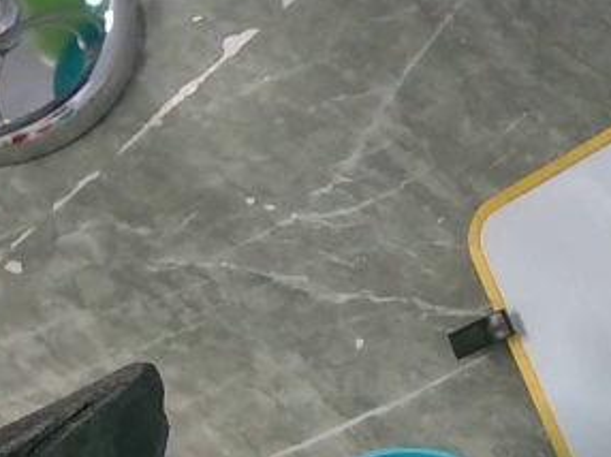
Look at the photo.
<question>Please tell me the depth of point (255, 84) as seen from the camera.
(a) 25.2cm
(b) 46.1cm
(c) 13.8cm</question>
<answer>b</answer>
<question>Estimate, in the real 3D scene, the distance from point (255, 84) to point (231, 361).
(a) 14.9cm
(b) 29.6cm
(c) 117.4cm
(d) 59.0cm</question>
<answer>a</answer>
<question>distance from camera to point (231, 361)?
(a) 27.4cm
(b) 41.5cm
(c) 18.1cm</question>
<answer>b</answer>
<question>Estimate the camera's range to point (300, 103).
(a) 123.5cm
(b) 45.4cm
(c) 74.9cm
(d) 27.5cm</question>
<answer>b</answer>
